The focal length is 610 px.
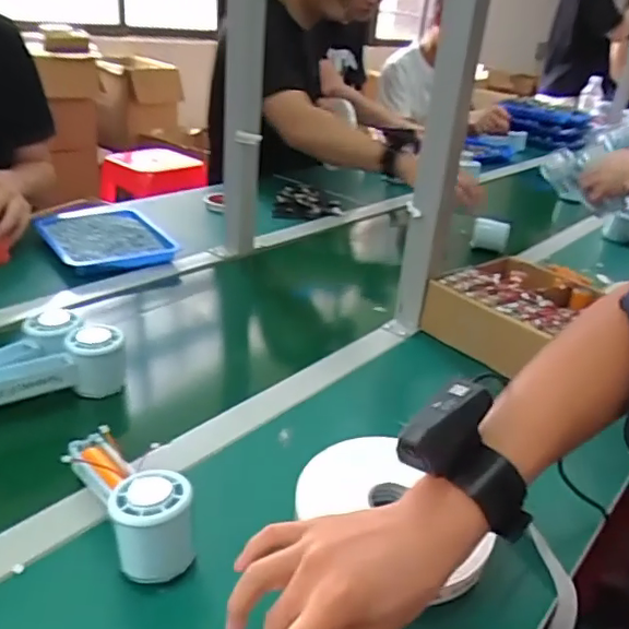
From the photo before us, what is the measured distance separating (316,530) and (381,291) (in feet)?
3.545

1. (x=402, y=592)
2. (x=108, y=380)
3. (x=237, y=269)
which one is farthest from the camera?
(x=237, y=269)

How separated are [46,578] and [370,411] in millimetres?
341

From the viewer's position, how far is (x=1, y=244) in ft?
2.848

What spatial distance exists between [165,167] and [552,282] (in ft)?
6.226

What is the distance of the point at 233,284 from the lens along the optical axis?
107.4 cm

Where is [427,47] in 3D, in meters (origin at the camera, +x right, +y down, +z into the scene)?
(0.445, -1.052, 2.394)

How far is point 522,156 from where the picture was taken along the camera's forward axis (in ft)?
6.896

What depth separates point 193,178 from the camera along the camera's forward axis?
234.7 centimetres

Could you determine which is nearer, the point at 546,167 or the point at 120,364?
the point at 120,364

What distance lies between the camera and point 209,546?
481mm

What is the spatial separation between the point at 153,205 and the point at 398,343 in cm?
64.6

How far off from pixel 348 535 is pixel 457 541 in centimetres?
6.4

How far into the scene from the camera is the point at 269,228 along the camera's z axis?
1229mm

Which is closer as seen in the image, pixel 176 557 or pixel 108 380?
pixel 176 557

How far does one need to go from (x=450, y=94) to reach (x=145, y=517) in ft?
2.593

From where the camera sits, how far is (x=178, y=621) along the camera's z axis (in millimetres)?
424

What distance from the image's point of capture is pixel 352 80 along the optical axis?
229.7 cm

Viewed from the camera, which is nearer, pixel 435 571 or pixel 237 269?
pixel 435 571

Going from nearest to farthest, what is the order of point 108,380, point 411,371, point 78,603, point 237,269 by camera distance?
point 78,603 < point 108,380 < point 411,371 < point 237,269

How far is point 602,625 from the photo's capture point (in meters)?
1.119

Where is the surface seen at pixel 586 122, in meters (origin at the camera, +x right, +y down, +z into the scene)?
(1.046, -0.736, 2.334)

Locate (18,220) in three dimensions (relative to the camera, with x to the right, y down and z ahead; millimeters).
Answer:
(-432, -138, 885)
